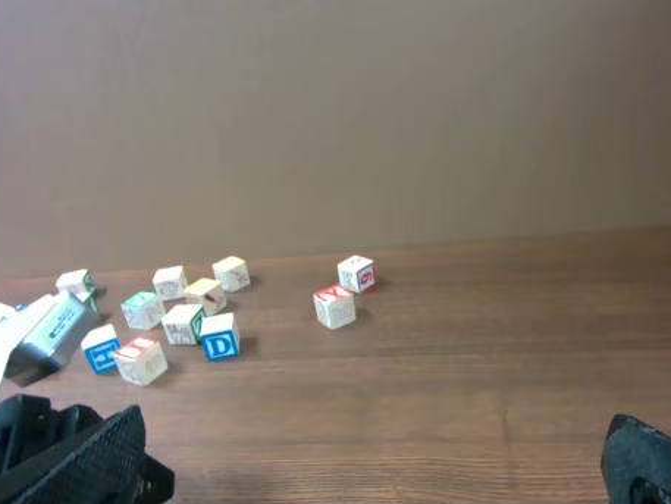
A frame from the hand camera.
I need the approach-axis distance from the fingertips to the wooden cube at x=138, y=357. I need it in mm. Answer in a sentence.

The remaining forward travel before the fingers are even with the wooden cube at x=138, y=357 is 268 mm.

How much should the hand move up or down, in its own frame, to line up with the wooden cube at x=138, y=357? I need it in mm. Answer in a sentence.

The gripper's vertical error to the wooden cube at x=138, y=357, expressed in its own frame, is 177 mm down.

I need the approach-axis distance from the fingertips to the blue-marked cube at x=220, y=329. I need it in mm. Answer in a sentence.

The remaining forward travel before the fingers are even with the blue-marked cube at x=220, y=329 is 298 mm.

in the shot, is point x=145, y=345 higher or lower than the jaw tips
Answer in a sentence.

In the shot, point x=145, y=345 appears higher than the jaw tips.

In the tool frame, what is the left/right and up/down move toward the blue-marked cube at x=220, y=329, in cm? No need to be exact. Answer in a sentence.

In the gripper frame, pointing the fingers straight at the blue-marked cube at x=220, y=329 calls for a shift of 14 cm to the left and 17 cm down.

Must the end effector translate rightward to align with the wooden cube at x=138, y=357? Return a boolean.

False

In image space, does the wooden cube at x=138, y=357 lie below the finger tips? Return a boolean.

False.

